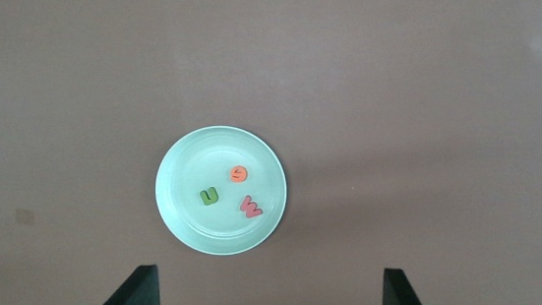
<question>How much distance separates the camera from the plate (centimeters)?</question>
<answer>59.2cm</answer>
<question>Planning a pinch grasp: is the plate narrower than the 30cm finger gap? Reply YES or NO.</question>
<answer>YES</answer>
